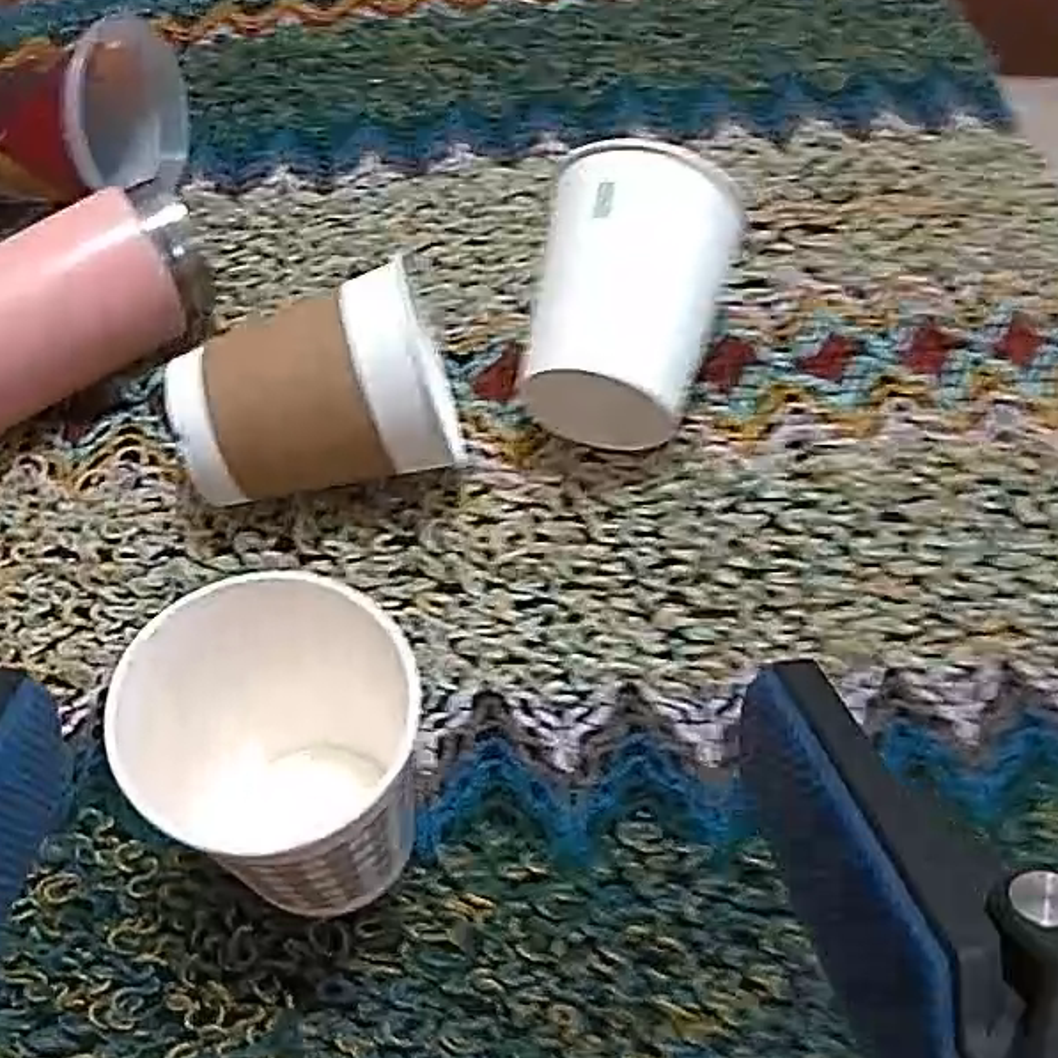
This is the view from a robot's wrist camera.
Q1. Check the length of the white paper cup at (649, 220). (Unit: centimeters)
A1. ~10.2cm.

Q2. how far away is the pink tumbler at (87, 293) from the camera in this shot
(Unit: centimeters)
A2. ~37.7cm.

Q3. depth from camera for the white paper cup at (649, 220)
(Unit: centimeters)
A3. ~34.1cm.

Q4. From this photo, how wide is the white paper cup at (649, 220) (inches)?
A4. ~2.3in.

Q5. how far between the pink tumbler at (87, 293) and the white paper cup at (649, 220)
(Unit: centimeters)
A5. ~19.5cm.

